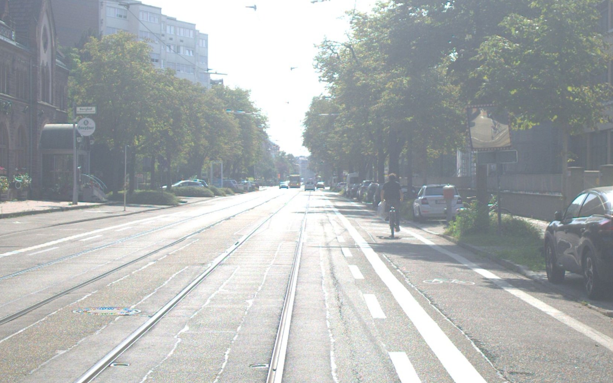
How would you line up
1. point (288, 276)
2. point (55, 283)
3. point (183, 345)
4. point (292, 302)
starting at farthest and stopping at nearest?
point (288, 276) → point (55, 283) → point (292, 302) → point (183, 345)

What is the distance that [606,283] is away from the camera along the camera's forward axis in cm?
1764

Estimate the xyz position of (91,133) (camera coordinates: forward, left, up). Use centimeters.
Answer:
(7075, 1176, 313)

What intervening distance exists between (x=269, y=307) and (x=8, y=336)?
3.71 metres

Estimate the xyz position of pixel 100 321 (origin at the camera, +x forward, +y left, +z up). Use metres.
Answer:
(13.80, 2.20, -1.38)

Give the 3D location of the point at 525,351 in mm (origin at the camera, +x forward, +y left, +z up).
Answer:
(11866, -2007, -1457)

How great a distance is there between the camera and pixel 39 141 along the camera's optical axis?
6960 cm

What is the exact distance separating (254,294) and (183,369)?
21.7ft

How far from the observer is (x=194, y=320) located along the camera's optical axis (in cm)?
1405

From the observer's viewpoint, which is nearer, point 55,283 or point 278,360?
point 278,360

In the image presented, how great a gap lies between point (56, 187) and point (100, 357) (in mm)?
60827

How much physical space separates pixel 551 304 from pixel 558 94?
7.92 metres

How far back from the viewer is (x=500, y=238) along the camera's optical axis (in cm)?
3161

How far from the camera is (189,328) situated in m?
13.2

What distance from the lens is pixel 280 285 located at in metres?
18.7

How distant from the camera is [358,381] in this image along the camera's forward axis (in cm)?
988

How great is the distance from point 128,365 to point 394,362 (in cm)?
220

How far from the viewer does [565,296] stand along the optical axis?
18551mm

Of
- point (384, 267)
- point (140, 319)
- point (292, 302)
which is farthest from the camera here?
point (384, 267)

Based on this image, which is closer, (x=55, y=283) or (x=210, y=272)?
(x=55, y=283)

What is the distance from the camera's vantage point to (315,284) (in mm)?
18649

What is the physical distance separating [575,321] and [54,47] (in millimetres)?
60181
